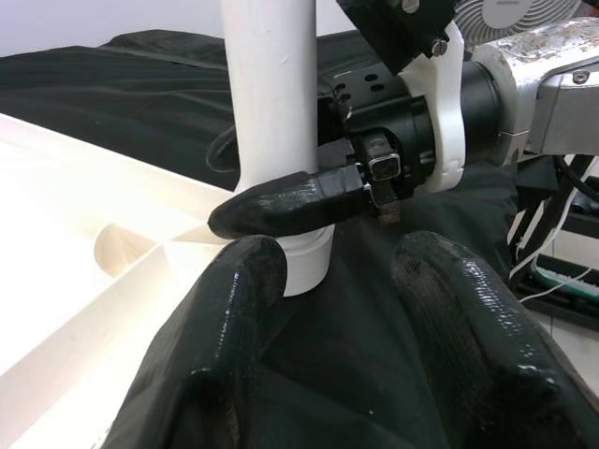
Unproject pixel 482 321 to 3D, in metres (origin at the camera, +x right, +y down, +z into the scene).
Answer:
(0.029, 0.016, 0.062)

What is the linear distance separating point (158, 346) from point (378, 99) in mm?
133

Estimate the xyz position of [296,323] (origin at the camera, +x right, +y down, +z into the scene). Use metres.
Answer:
(-0.004, 0.058, 0.221)

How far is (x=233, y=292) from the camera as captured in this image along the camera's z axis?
68 mm

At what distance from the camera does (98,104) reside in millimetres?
426

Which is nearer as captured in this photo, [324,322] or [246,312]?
[246,312]

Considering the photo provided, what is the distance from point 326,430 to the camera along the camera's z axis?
17.6 cm

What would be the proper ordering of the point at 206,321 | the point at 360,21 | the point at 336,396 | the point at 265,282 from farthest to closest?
the point at 336,396 > the point at 360,21 > the point at 265,282 > the point at 206,321

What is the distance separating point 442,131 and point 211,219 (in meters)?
0.107

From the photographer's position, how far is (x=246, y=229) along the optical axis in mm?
163

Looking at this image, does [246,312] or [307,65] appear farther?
[307,65]

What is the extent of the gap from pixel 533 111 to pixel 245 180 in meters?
0.131

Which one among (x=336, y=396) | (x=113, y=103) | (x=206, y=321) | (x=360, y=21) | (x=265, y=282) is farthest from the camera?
(x=113, y=103)

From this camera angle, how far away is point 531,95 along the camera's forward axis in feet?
0.515

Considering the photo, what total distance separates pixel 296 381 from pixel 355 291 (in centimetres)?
6.8

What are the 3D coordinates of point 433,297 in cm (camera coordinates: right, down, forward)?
(2.6, 1.5, 7.6)

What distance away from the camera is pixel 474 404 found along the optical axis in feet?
0.203

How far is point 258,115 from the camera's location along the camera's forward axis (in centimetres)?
16.5

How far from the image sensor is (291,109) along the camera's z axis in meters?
0.164

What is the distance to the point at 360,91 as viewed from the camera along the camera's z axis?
166 millimetres

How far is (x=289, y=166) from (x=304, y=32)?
56 mm

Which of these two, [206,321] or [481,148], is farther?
[481,148]

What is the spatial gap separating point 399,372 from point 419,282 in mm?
133
